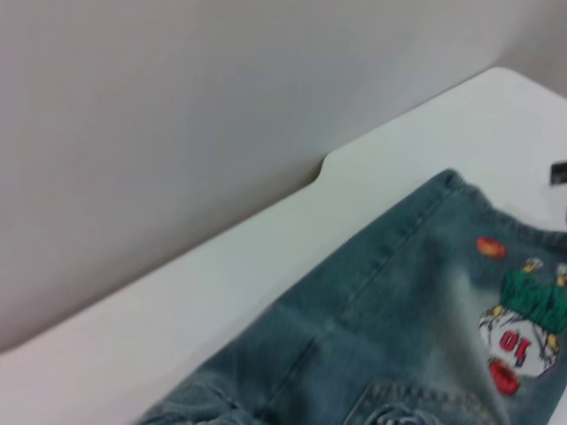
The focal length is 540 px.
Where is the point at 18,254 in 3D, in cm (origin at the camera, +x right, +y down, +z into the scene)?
(-16.7, 2.6, 35.2)

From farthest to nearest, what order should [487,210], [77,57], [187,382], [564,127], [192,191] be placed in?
1. [564,127]
2. [487,210]
3. [192,191]
4. [187,382]
5. [77,57]

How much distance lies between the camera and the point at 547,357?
1.368ft

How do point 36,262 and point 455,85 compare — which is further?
point 455,85

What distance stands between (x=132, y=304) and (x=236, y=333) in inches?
3.20

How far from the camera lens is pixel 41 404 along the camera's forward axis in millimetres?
342

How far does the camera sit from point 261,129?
0.457 metres

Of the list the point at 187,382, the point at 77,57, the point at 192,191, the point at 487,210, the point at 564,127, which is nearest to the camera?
the point at 77,57

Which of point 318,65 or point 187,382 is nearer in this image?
point 187,382

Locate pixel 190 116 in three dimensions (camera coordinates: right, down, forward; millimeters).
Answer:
(-62, -70, 385)

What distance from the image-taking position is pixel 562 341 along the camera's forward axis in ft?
1.410

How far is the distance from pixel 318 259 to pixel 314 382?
11.9 cm

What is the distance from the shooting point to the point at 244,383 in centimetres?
36.6

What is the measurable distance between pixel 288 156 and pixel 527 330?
0.253 metres

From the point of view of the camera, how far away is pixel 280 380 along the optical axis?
1.217ft

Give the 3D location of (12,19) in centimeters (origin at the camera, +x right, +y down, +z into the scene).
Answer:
(-12.6, -9.3, 25.9)

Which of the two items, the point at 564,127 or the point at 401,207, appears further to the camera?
the point at 564,127

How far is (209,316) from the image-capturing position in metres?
0.406

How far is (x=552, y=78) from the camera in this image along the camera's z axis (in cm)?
101.0

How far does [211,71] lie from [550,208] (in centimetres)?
38.8

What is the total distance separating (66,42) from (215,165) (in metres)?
0.174

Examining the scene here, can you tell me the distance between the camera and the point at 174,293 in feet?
1.366

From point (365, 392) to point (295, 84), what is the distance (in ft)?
0.818
